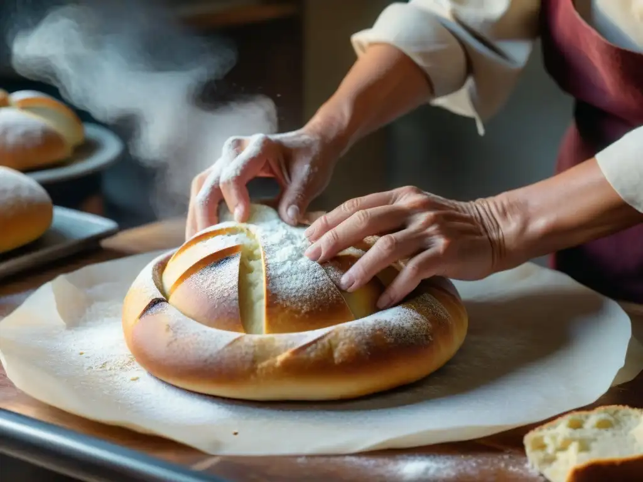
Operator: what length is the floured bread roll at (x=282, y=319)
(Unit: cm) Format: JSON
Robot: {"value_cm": 28.5}
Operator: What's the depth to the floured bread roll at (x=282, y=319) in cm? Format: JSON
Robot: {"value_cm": 91.5}
